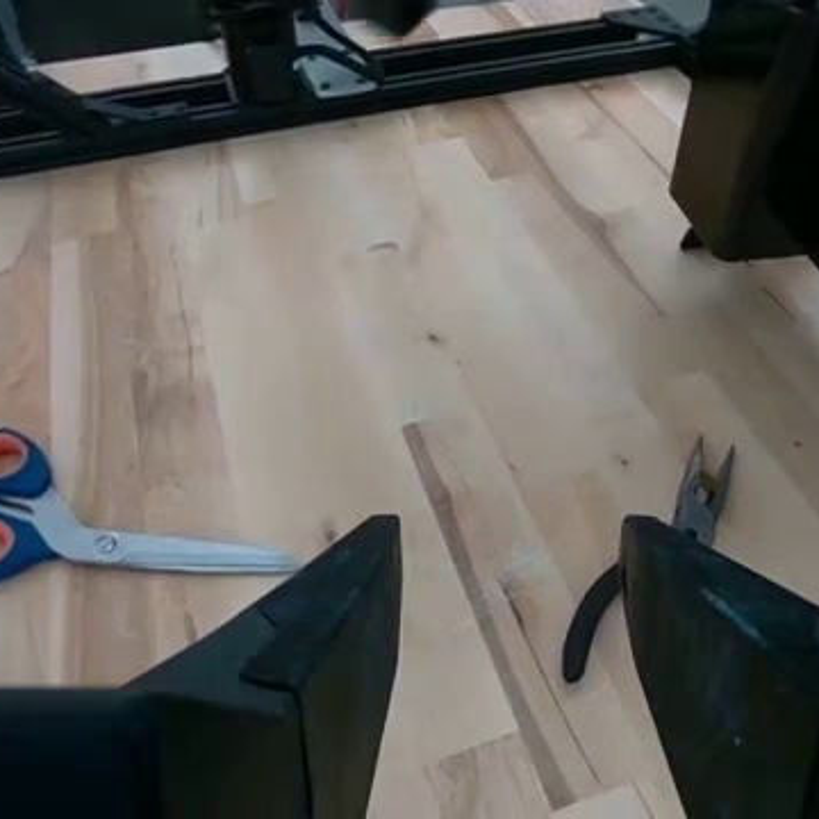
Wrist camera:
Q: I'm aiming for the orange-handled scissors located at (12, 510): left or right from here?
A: Left for the orange-handled scissors located at (12, 510).
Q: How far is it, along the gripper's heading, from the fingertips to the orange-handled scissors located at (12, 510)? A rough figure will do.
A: About 21 cm, forward only.
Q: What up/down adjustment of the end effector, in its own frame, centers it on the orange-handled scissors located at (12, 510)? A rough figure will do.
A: Go 11 cm down.
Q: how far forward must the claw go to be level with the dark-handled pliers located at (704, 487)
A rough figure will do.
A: I'd say 23 cm.
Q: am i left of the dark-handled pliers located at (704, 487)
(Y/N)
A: Y.
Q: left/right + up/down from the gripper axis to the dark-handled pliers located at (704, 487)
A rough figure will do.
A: The gripper should go 12 cm right and 11 cm down.
